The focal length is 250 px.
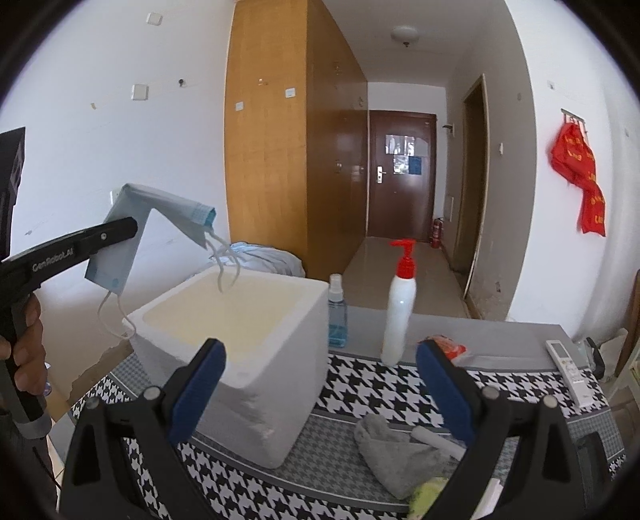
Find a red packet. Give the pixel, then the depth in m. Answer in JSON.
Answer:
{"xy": [452, 348], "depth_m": 0.353}

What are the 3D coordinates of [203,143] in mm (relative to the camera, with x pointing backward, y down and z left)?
(-1204, -774, 706)

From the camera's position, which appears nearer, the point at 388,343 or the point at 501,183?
the point at 388,343

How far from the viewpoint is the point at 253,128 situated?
128.3 centimetres

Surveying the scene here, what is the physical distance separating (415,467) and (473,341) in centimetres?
29.8

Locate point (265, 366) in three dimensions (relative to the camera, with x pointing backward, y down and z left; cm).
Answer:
(-16.0, 6.6, 3.9)

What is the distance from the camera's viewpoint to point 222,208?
1.502m

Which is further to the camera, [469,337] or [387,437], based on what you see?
[469,337]

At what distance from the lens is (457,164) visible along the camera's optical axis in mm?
2472

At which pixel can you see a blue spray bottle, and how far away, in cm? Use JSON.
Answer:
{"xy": [337, 316], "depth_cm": 40.0}

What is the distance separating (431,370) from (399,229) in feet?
12.598

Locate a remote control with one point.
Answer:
(570, 370)

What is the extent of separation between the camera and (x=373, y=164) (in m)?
3.419

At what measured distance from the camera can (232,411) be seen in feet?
0.529

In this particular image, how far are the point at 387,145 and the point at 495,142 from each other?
2211mm

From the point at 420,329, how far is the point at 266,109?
1.432 m

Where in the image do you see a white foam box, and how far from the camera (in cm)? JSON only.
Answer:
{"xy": [248, 360], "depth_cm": 16.5}

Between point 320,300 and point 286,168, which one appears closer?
point 320,300

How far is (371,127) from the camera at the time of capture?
3194 millimetres

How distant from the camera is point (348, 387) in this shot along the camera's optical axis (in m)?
0.329

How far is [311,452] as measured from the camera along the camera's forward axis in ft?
0.758

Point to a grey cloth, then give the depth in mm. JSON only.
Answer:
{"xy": [396, 448], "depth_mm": 209}
